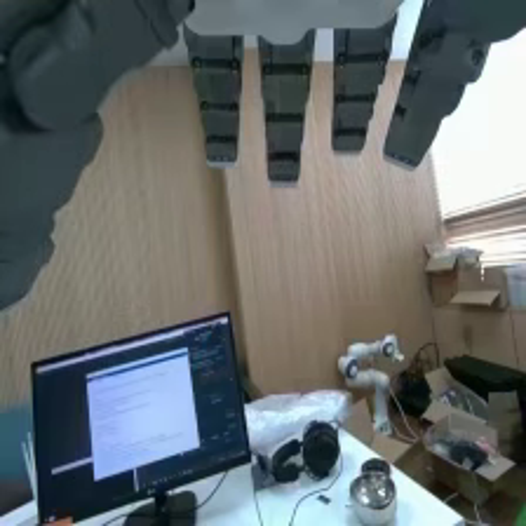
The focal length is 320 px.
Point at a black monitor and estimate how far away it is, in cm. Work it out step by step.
Position in the image: (151, 414)
Edge pixels: (37, 440), (242, 414)
Span in the image = √((242 − 37)² + (440 − 414)²) = 207 px
True span ≈ 53.6 cm
Depth = focal length × true span / span in the image = 320 × 53.6 / 207 = 82.9 cm
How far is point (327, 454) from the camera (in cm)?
93.1
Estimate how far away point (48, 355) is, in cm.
232.2
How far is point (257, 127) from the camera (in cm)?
270.4
